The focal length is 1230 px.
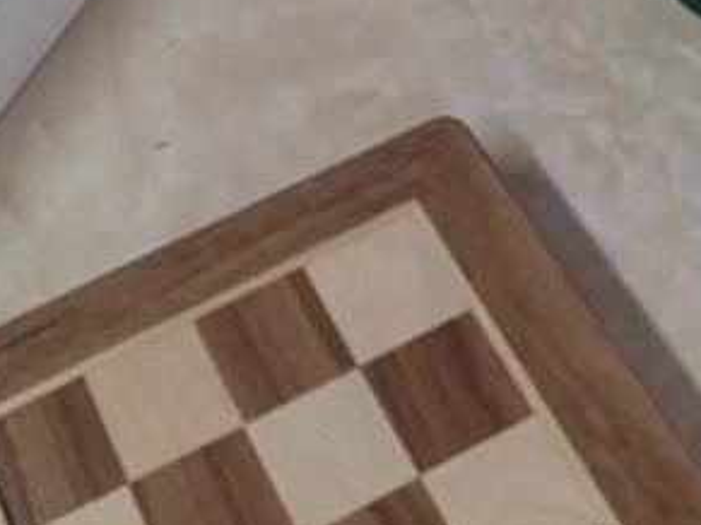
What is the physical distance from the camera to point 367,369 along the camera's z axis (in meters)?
0.285

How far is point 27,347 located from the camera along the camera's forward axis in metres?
0.298

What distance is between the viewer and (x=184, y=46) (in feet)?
1.215

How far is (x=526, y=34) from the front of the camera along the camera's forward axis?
0.356 meters

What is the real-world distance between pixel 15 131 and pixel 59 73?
0.023 m

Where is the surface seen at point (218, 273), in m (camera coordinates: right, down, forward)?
(-0.033, 0.003, 0.302)

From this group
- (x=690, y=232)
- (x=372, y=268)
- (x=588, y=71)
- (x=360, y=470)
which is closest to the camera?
(x=360, y=470)

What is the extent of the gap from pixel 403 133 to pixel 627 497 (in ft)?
0.362

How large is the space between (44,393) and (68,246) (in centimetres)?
6.1

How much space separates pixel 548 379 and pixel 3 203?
16.9 cm

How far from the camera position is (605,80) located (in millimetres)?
345

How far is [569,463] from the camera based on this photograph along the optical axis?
0.880ft

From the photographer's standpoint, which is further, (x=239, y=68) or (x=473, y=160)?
(x=239, y=68)

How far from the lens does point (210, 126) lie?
0.354 metres

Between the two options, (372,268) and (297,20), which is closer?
(372,268)

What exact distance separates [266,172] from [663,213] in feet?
0.362

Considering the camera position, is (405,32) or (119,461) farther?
(405,32)

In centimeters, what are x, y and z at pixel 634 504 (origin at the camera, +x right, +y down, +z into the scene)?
(6.2, 5.3, 26.2)

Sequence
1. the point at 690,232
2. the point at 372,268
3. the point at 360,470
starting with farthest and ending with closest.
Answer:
the point at 690,232 → the point at 372,268 → the point at 360,470

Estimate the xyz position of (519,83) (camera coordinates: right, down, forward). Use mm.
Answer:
(48, -51, 348)

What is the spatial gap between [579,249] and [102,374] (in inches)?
5.00

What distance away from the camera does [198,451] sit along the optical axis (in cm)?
28.0

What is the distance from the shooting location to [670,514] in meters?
0.260
